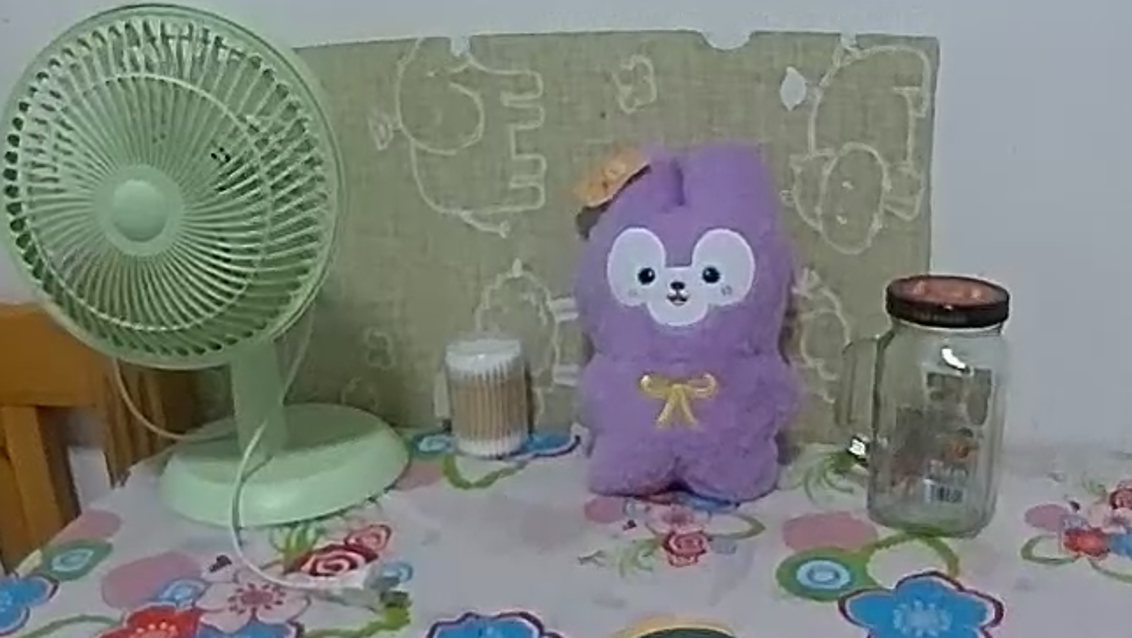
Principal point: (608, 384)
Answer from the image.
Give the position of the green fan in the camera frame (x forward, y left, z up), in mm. 552, 241, 138
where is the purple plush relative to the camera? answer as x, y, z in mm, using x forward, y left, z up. 674, -49, 92
